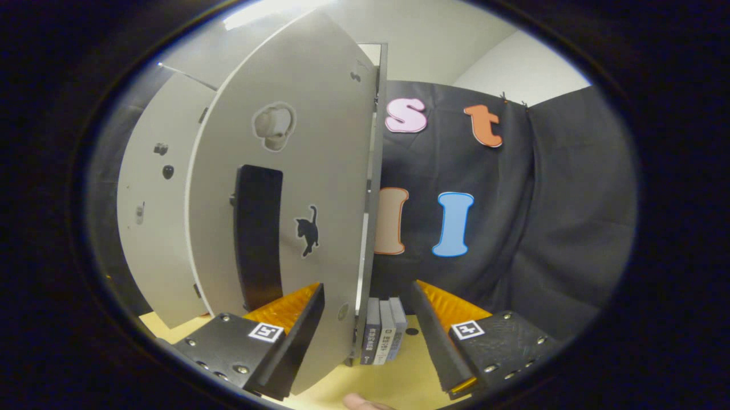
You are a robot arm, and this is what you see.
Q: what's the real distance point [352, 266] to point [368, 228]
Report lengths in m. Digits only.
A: 0.075
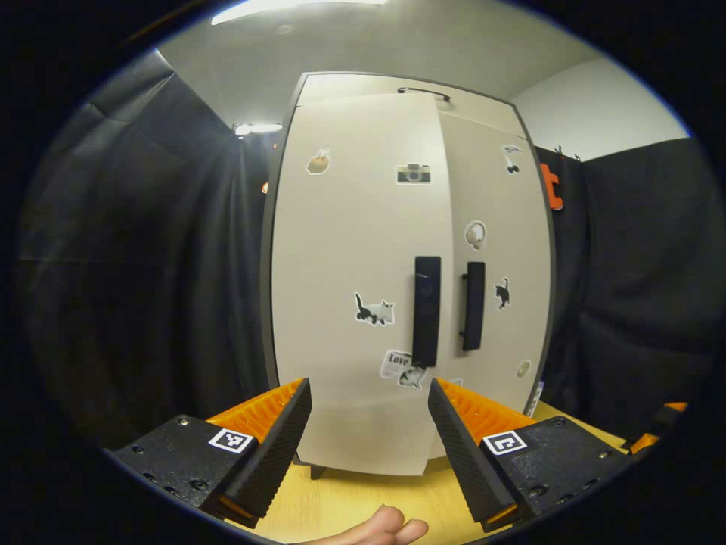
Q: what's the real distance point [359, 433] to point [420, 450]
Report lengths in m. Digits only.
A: 0.134
